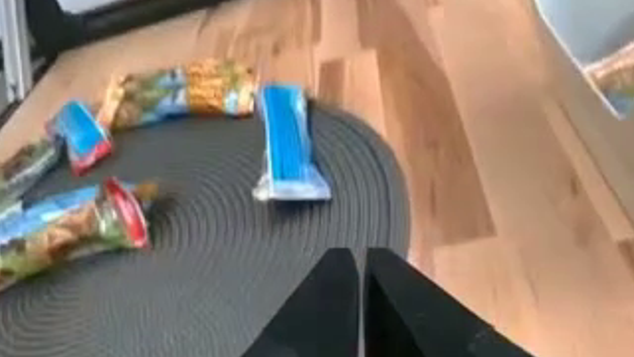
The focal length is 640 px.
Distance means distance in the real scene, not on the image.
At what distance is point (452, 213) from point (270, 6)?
392 mm

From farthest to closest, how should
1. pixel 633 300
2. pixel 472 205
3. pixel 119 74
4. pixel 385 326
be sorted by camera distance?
pixel 119 74 → pixel 472 205 → pixel 633 300 → pixel 385 326

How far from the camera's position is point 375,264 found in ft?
0.312

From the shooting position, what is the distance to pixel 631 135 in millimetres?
223

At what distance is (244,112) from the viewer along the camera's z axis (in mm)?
452

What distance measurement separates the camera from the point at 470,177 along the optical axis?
0.331m

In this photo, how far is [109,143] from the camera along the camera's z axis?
1.526 feet

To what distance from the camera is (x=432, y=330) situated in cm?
7.4

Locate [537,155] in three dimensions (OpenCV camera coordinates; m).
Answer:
(0.111, -0.012, 0.328)

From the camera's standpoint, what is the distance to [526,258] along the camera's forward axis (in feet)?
0.912

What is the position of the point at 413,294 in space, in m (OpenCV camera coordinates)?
(0.012, 0.015, 0.085)

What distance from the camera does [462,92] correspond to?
39.8 cm

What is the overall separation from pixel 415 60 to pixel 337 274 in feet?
1.238

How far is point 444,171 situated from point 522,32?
15.2 centimetres

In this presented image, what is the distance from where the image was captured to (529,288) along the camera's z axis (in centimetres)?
26.5

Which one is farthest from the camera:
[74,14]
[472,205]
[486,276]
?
[74,14]

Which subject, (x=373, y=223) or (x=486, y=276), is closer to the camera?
(x=486, y=276)

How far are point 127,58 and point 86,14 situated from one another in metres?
0.156

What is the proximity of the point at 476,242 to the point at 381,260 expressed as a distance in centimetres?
20.5

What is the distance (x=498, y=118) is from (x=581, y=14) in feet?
0.241

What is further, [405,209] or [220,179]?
[220,179]

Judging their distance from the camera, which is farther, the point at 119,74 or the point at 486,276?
the point at 119,74

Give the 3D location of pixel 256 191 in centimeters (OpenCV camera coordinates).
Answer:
(-3.2, 0.7, 34.4)
